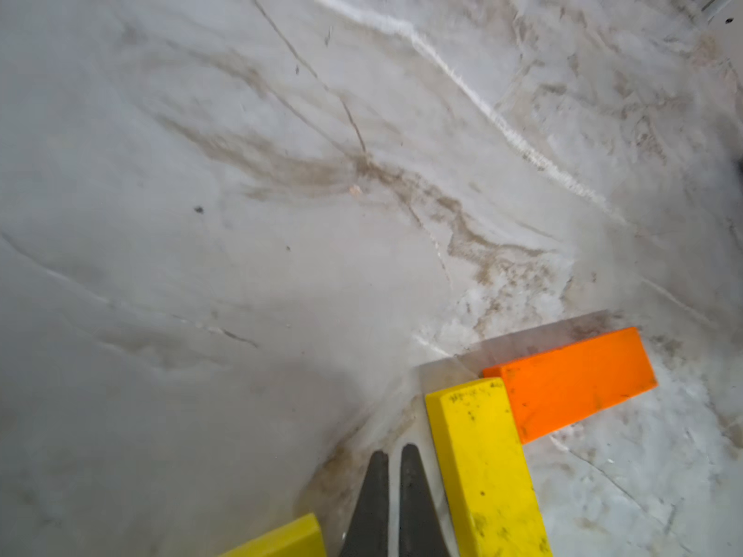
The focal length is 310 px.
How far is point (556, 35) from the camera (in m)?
0.234
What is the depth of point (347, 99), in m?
0.152
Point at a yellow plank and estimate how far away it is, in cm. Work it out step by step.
Pixel: (492, 500)
Edge pixels: (445, 487), (526, 464)
Apparent size = √((526 - 445)² + (487 - 464)²) = 84 px
True size ≈ 3.1 cm
Depth = focal length · true size / apparent size = 310 · 3.1 / 84 = 11.4 cm
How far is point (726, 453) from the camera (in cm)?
17.3
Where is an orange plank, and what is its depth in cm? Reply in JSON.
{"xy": [563, 384], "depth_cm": 13.0}
